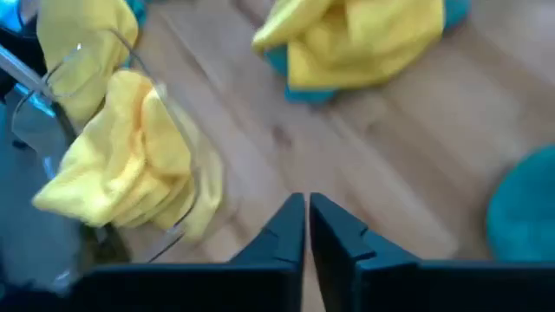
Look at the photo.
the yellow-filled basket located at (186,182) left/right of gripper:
left
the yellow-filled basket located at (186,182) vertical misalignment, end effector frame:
89 millimetres down
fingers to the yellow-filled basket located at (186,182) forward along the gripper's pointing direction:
204 millimetres
